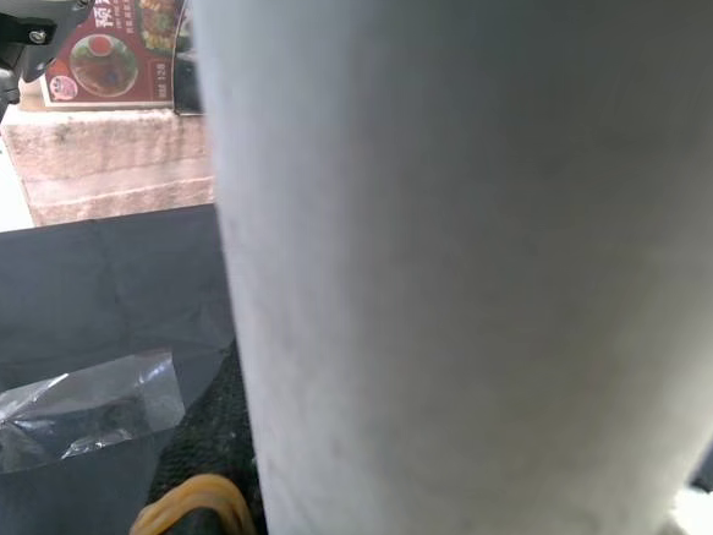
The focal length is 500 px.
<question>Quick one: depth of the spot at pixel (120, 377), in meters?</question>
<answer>0.292</answer>
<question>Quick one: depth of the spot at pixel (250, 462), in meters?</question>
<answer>0.068</answer>
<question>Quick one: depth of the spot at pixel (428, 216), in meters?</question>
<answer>0.043</answer>
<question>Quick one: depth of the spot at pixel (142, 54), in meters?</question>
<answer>0.653</answer>
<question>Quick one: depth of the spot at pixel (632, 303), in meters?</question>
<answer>0.045</answer>
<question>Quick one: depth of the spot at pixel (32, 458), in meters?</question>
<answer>0.244</answer>
